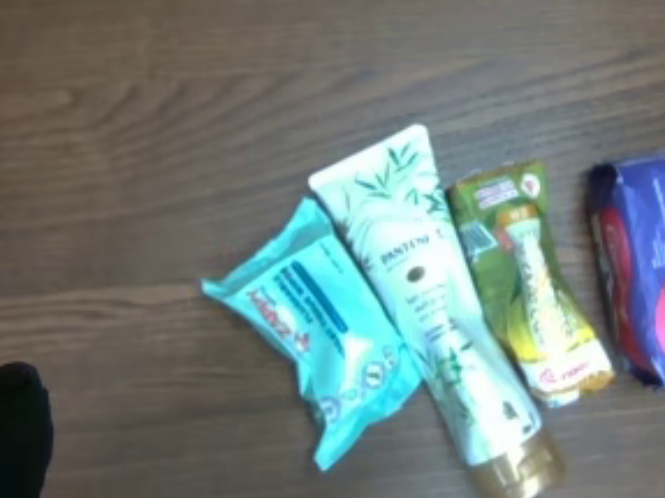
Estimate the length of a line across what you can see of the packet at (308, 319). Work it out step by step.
Physical span ≈ 11.3 cm
Edges: (262, 250), (374, 420)
Span in pixels = √((374 − 262)² + (420 − 250)²) = 204 px
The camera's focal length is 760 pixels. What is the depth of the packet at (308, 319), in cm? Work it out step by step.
Distance = focal length × physical span / span in pixels = 760 × 11.3 / 204 = 42.1 cm
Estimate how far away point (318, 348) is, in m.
0.410
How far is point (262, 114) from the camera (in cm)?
46.9
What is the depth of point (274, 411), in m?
0.429
